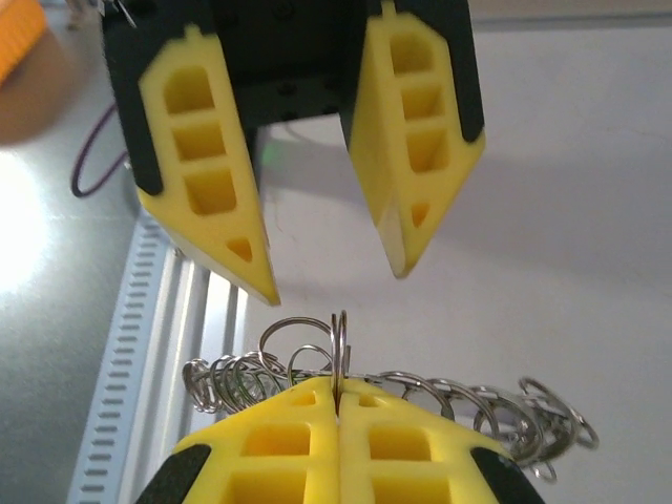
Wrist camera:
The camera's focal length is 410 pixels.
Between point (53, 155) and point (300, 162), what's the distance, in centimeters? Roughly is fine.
30 cm
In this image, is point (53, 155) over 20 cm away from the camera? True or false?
true
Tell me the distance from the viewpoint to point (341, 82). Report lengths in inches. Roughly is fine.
6 in
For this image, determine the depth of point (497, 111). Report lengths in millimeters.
496 mm
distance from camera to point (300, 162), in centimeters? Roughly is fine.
47 cm
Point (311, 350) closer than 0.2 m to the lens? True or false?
false
